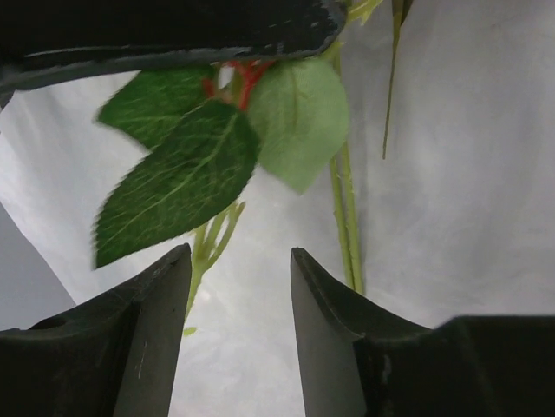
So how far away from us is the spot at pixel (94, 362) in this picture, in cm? Somewhere near 5.9 centimetres.
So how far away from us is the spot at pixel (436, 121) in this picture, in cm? Somewhere near 19.8 centimetres.
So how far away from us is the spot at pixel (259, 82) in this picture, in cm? Somewhere near 10.8 centimetres.
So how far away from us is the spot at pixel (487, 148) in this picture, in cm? Somewhere near 19.3 centimetres.
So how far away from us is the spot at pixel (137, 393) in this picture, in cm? Somewhere near 8.0 centimetres.
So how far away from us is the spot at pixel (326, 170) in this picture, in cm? Somewhere near 23.7 centimetres.
